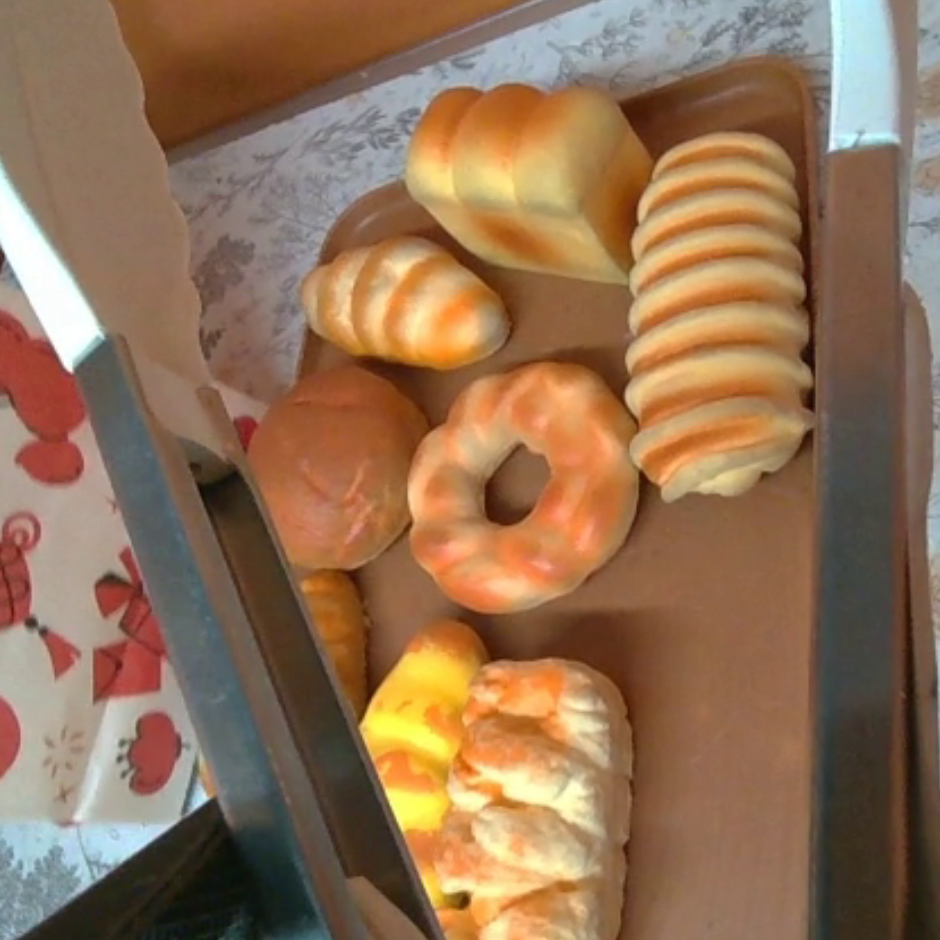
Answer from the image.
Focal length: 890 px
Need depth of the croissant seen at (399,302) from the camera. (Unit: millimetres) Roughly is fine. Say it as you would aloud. four hundred one millimetres
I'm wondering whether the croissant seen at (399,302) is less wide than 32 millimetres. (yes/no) no
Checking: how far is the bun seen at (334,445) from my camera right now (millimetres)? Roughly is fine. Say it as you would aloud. three hundred seventy-six millimetres
